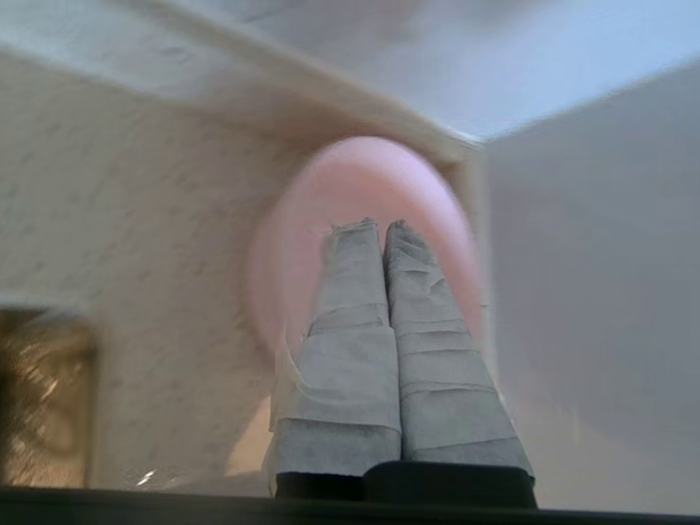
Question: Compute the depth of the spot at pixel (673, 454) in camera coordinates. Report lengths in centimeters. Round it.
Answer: I'd say 21 cm.

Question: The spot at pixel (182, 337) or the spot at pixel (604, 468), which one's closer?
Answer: The spot at pixel (182, 337) is nearer.

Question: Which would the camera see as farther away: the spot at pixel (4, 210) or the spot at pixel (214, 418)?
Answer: The spot at pixel (214, 418) is deeper.

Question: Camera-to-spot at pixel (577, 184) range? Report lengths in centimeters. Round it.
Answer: 25 cm, roughly.

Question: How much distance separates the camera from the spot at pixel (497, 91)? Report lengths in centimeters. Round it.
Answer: The spot at pixel (497, 91) sits about 24 cm away.

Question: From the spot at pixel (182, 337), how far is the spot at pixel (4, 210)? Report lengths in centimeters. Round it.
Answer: The distance is about 8 cm.

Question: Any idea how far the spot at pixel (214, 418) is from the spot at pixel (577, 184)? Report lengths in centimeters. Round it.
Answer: My estimate is 21 cm.

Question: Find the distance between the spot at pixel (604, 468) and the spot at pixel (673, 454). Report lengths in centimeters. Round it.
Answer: That's roughly 3 cm.

